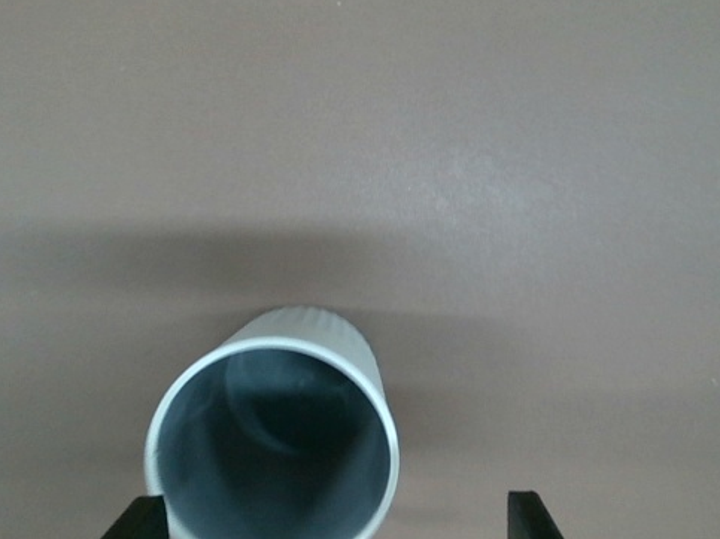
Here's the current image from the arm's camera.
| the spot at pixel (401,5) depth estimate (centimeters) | 26.1 |
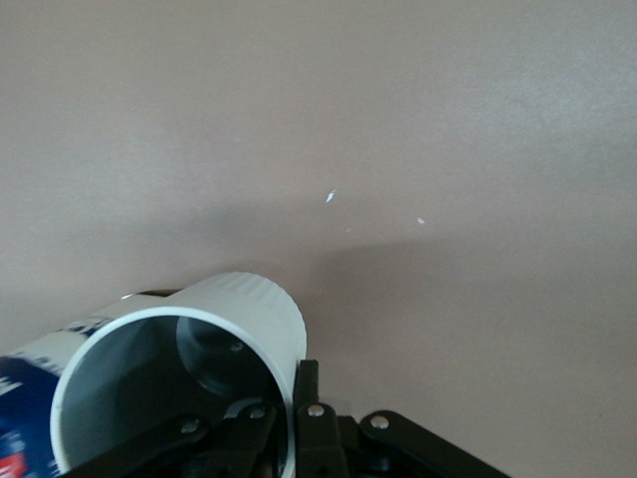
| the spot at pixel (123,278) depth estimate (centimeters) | 29.6 |
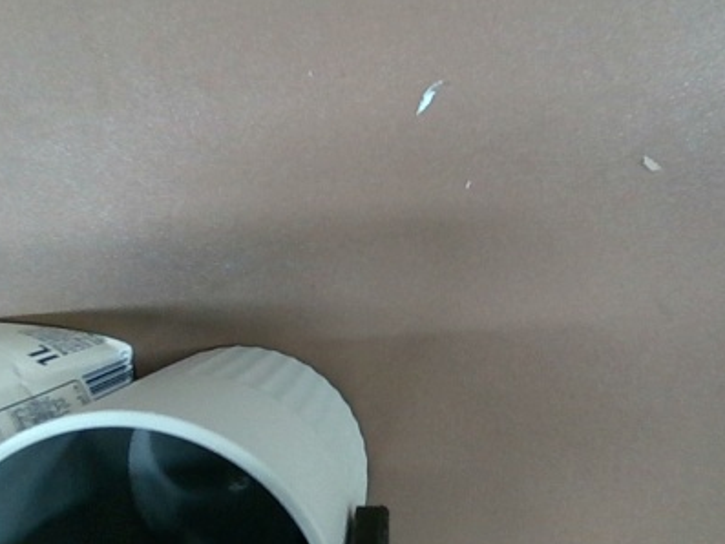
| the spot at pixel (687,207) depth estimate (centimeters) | 18.0 |
